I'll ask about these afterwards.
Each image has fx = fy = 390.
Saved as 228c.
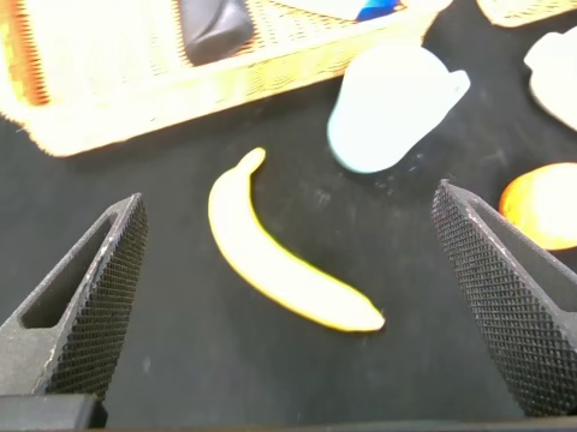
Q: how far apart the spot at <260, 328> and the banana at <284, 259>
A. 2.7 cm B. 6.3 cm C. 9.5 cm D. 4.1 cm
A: B
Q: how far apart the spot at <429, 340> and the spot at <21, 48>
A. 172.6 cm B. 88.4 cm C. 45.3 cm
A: C
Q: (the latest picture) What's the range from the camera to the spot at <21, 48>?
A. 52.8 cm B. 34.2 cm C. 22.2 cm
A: B
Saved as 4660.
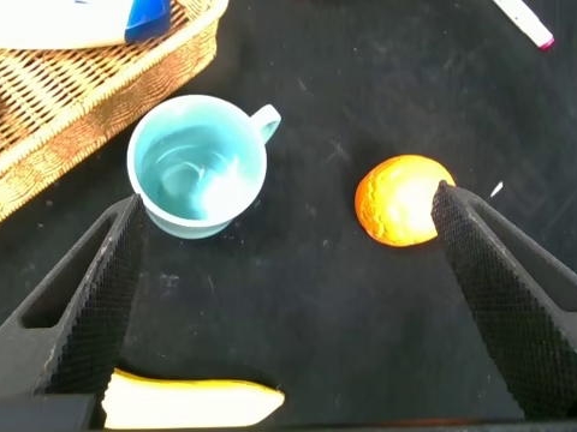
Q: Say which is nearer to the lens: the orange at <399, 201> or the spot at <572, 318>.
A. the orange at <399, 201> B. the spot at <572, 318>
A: B
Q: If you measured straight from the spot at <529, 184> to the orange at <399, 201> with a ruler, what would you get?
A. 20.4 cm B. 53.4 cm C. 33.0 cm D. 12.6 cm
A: A
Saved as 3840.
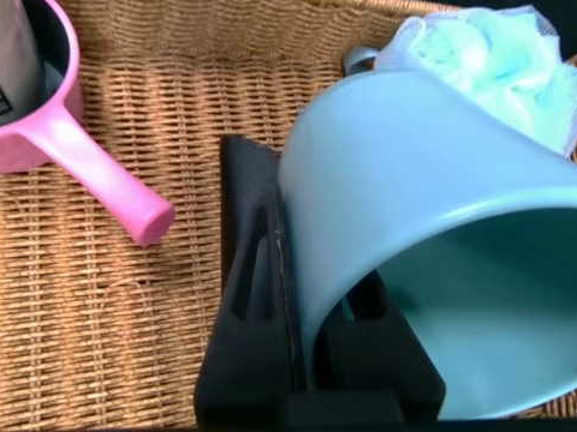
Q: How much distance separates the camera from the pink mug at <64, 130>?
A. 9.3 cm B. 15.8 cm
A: B
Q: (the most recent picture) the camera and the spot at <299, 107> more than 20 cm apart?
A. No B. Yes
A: B
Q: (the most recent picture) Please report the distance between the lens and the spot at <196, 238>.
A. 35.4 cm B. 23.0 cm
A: B
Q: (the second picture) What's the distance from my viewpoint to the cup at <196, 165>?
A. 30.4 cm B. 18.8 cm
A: A
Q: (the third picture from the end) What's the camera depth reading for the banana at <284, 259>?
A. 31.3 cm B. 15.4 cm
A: A
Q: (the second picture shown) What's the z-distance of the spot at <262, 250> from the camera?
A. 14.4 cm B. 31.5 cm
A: B
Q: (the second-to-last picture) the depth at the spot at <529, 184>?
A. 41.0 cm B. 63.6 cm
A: A
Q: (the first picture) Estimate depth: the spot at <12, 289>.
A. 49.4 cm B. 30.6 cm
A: B
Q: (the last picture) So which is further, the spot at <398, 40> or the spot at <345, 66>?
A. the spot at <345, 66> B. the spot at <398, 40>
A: A
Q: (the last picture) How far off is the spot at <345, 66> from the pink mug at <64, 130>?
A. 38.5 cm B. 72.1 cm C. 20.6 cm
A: C
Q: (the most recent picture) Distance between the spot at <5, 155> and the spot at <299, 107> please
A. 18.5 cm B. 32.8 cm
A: A
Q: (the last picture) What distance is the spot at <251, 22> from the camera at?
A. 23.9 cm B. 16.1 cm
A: A
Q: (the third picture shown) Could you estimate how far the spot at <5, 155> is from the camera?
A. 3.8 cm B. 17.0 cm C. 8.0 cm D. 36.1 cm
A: B
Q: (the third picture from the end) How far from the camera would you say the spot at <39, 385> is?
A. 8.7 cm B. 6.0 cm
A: B
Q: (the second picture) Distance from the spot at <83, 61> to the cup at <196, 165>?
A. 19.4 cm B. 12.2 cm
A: B
